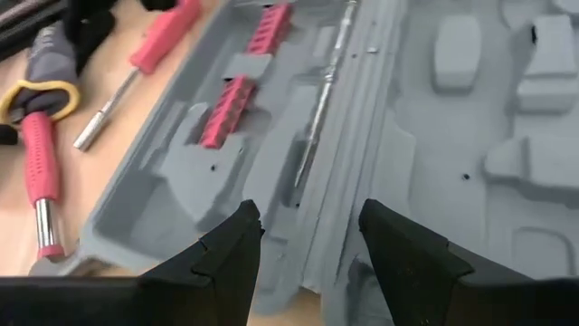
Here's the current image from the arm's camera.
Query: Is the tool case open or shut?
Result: Open
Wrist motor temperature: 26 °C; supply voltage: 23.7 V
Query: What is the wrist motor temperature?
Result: The wrist motor temperature is 26 °C.
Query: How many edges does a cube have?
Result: A cube has 12 edges.
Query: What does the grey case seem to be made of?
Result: Moulded plastic
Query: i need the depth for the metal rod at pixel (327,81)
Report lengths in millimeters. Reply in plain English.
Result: From the viewpoint of this photo, the metal rod at pixel (327,81) is 170mm away.
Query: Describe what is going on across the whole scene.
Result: A grey moulded tool case lies on a light brown surface, with a thin metal rod and two red ridged pieces inside it. Several hand tools, some with red handles, lie to the left of the case. Two black gripper fingers reach in from the bottom of the view.
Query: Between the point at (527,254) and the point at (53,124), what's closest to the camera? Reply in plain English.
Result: Comparing how far the point at (527,254) and the point at (53,124) are from the camera, the nearer is the point at (527,254).
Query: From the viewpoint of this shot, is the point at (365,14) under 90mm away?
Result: no
